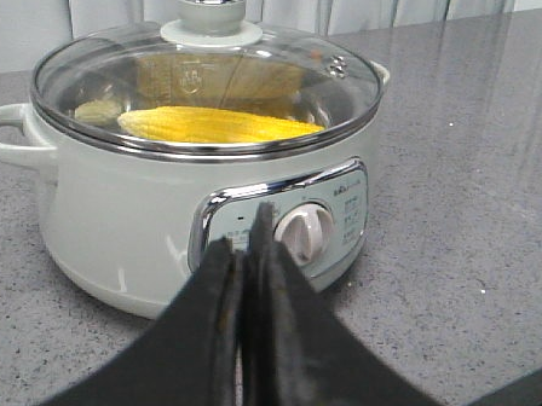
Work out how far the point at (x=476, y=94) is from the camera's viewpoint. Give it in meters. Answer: 0.77 meters.
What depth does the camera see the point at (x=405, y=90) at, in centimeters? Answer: 77 centimeters.
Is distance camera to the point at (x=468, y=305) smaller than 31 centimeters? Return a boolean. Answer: False
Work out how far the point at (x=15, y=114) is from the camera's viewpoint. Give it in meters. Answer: 0.38 meters.
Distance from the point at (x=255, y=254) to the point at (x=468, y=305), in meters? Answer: 0.35 meters.
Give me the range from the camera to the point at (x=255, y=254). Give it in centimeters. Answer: 12 centimeters.
